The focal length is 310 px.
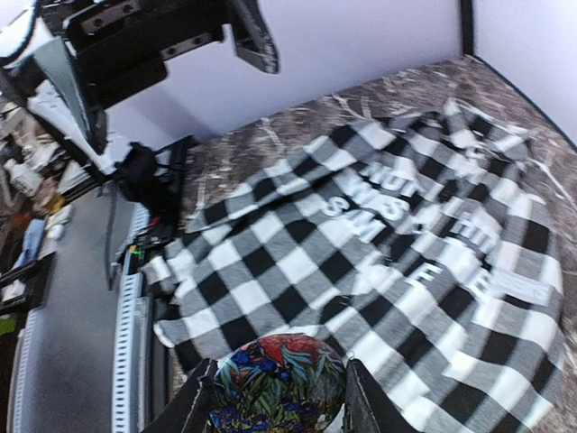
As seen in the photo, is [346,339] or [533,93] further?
[533,93]

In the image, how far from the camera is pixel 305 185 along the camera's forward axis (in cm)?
44.5

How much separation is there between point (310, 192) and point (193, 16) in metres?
0.328

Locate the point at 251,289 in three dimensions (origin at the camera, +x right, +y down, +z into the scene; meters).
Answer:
(-0.037, 0.095, 0.402)

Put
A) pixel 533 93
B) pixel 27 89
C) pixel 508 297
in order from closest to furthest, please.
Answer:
1. pixel 508 297
2. pixel 27 89
3. pixel 533 93

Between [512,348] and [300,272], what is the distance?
276 mm

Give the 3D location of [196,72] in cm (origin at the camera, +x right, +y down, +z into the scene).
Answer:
(-17.7, -30.6, 58.9)

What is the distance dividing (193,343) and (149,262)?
18.2 centimetres

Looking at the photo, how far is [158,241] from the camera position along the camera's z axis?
1.739 ft

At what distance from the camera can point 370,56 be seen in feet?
1.975

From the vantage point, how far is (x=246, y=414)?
3.13 inches

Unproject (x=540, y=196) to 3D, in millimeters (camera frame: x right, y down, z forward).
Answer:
(371, -30, 331)

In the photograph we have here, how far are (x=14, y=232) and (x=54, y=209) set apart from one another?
99.91 inches

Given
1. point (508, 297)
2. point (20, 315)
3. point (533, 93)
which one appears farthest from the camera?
point (20, 315)

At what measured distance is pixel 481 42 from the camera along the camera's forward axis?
1.724 feet

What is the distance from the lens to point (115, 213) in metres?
0.651

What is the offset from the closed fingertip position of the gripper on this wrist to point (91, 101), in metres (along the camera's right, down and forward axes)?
(-0.114, -0.121, 0.060)

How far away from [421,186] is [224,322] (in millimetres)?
328

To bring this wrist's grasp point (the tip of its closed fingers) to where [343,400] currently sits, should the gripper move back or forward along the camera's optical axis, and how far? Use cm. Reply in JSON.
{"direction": "back", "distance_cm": 2.5}

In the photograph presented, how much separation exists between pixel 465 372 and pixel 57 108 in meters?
0.637

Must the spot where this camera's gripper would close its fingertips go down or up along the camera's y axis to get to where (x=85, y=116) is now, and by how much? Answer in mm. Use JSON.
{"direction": "up", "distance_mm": 99}

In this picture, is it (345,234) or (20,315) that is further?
(20,315)

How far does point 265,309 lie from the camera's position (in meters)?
0.380

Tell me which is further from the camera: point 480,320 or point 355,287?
point 355,287

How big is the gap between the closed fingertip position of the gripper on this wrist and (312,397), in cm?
1.5

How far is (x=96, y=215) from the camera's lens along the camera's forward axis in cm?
68.3

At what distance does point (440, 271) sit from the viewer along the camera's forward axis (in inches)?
12.29
